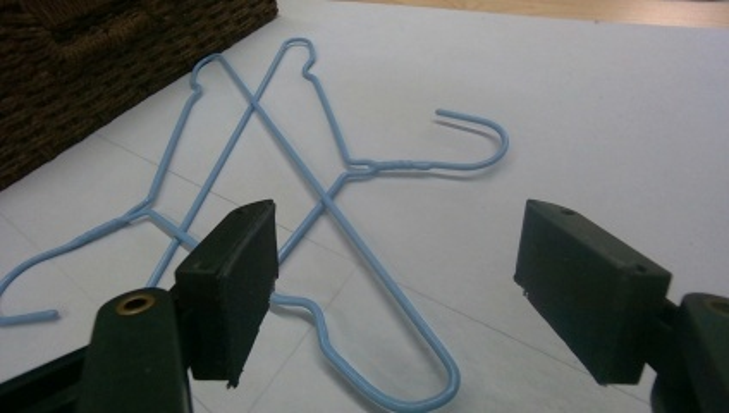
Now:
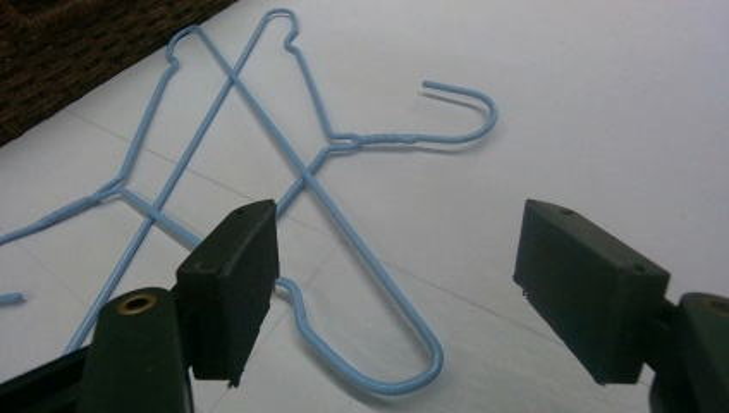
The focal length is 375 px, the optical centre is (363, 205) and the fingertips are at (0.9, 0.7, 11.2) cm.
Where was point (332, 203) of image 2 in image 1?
[351, 227]
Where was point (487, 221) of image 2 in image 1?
[499, 245]
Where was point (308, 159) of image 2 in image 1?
[327, 184]
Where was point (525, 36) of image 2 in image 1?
[533, 66]
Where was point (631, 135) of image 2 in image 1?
[638, 162]
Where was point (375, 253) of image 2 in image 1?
[393, 276]
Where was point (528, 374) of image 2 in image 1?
[542, 395]
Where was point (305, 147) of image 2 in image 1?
[324, 172]
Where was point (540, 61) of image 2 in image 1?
[549, 90]
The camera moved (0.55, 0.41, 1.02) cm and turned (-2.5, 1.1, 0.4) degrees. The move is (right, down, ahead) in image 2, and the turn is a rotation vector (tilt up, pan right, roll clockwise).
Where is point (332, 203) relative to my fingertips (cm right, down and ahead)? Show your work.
In image 1: (351, 227)
Lens distortion: small
Corrected for the turn = (351, 227) rotated by (2.5, -1.1, -0.4) degrees = (344, 211)
Shift in x = 344 - 332 = 12 px
Pixels from centre = 344 - 363 = -19 px
Depth = (focal length × move right - pixels from centre × move ahead) / shift = (375 × 0.55 - (-19) × 1.02) / 12 = (206.25 - (-19.38)) / 12 = 225.63 / 12 = 18.8 cm
Right of the camera = (x - centre x) × depth / focal length = (332 - 363) × 18.8 / 375 = -1.6 cm
Down from the camera = (y - centre y) × depth / focal length = (203 - 205) × 18.8 / 375 = -0.1 cm
Offset = (right, down, depth) - fingertips = (-1.6, -0.1, 18.8) - (0.9, 0.7, 11.2) = (-2.5, -0.8, 7.6) cm
Between the fingers? no
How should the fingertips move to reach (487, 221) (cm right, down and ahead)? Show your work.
In image 1: (499, 245)
Lens distortion: small
Corrected for the turn = (499, 245) rotated by (2.5, -1.1, -0.4) degrees = (491, 227)
Shift in y = 227 - 221 = 6 px, too small to triangulate
Depth ≈ 18.0 cm
Right of the camera = (x - centre x) × depth / focal length = (487 - 363) × 18.0 / 375 = 6.0 cm
Down from the camera = (y - centre y) × depth / focal length = (221 - 205) × 18.0 / 375 = 0.8 cm
Offset = (right, down, depth) - fingertips = (6.0, 0.8, 18.0) - (0.9, 0.7, 11.2) = (5.1, 0.1, 6.8) cm
Between the fingers? no
